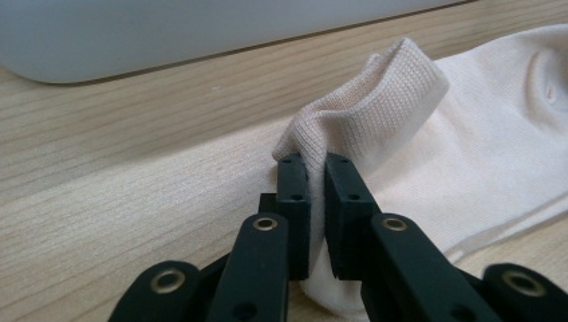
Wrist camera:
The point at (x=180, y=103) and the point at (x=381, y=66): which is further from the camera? The point at (x=180, y=103).
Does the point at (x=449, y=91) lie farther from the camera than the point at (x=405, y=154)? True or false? True.
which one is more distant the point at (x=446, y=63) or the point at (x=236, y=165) The point at (x=446, y=63).
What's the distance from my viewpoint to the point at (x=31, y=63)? 11.2 centimetres.
